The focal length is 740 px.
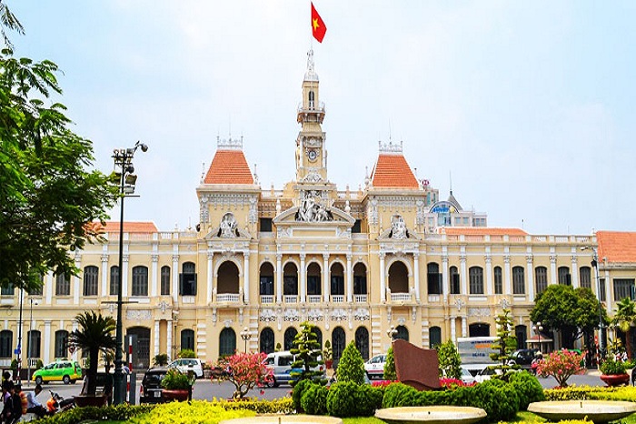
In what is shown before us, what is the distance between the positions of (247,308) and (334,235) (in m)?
7.77

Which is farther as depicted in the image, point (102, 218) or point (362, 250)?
point (362, 250)

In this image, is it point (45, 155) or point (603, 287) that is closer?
point (45, 155)

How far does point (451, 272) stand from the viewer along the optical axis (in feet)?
172

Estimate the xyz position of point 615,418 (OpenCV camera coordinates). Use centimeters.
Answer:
(574, 397, 1424)

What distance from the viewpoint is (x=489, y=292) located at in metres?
52.2

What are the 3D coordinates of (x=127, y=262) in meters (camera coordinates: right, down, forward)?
(-12.69, 3.36, 49.25)

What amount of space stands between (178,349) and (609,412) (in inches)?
1506

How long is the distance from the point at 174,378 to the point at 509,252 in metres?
36.0

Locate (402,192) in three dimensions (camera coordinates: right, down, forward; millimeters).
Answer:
(6004, -1381, 52188)

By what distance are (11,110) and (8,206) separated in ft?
16.9

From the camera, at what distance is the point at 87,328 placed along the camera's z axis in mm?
22766

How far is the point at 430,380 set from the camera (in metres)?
19.3

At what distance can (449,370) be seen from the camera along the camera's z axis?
24891 mm

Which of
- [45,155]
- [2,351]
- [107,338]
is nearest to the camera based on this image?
[45,155]

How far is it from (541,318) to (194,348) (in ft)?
77.1

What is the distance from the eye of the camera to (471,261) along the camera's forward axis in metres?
52.5

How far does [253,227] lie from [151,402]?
2689cm

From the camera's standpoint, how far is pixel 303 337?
2453 centimetres

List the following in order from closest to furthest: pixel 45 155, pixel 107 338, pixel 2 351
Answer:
pixel 45 155, pixel 107 338, pixel 2 351

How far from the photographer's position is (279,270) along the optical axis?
164 feet

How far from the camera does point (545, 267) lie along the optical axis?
2093 inches

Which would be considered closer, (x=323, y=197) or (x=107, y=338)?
(x=107, y=338)
